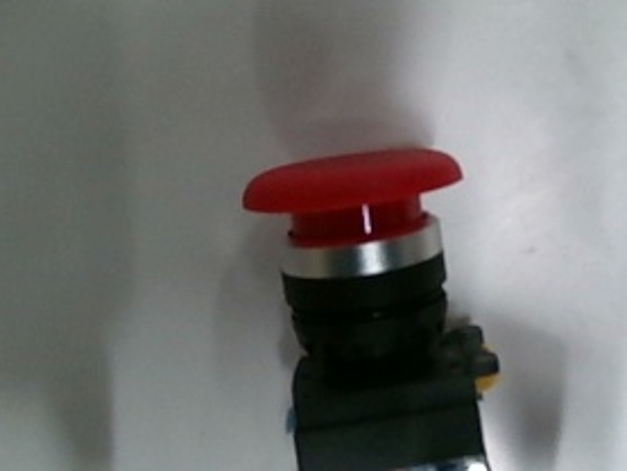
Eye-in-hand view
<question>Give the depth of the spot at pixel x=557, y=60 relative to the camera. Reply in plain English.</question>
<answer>The spot at pixel x=557, y=60 is at a depth of 17.4 centimetres.</answer>
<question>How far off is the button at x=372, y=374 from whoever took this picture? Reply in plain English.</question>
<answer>Measured from the camera, the button at x=372, y=374 is 15.6 centimetres away.</answer>
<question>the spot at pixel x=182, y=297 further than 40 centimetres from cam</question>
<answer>Nope.</answer>
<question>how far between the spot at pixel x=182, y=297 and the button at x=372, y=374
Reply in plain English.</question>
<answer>Between the spot at pixel x=182, y=297 and the button at x=372, y=374, the distance is 4.8 centimetres.</answer>
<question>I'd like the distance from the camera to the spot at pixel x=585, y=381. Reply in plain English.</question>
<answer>Seen from the camera, the spot at pixel x=585, y=381 lies at a depth of 18.1 centimetres.</answer>
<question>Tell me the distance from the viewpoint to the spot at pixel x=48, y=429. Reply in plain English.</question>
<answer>The estimated depth of the spot at pixel x=48, y=429 from the camera is 18.9 centimetres.</answer>
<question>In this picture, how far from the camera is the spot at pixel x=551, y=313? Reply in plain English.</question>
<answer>The spot at pixel x=551, y=313 sits 18.0 centimetres from the camera.</answer>
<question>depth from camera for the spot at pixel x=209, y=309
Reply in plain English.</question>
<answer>In this image, the depth of the spot at pixel x=209, y=309 is roughly 18.4 centimetres.</answer>
